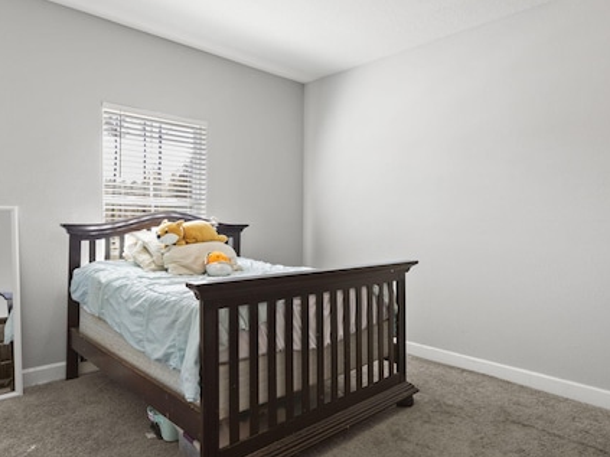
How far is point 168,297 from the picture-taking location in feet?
6.71

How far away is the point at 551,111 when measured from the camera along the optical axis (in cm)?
271

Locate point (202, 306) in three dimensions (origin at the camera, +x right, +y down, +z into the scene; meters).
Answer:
(-0.38, 0.30, 1.66)

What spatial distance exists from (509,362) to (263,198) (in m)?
2.53

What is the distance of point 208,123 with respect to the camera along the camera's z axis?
376 centimetres

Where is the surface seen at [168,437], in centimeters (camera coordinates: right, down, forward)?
(-66, 102, 215)

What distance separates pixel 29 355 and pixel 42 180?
3.78 ft

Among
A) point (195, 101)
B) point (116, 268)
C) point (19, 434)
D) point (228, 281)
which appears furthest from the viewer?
point (195, 101)

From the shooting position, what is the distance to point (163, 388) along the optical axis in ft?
6.55

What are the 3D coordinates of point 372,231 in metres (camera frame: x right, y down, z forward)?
(0.62, 0.03, 3.85)

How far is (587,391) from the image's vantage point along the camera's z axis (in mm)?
2546

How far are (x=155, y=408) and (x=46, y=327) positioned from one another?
4.58 feet

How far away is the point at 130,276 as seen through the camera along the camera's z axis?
2.63 meters

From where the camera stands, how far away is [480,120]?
307 cm

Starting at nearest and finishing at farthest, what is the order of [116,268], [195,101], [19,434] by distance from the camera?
[19,434] → [116,268] → [195,101]

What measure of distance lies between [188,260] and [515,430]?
2.15 m

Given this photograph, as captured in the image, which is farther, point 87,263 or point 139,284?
point 87,263

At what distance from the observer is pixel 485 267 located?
3.06 meters

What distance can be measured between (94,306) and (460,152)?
8.92 feet

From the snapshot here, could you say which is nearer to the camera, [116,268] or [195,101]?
[116,268]

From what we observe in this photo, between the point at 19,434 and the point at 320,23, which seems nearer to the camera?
the point at 19,434

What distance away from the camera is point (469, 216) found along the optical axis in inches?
124

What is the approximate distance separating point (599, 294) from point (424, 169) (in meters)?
1.51
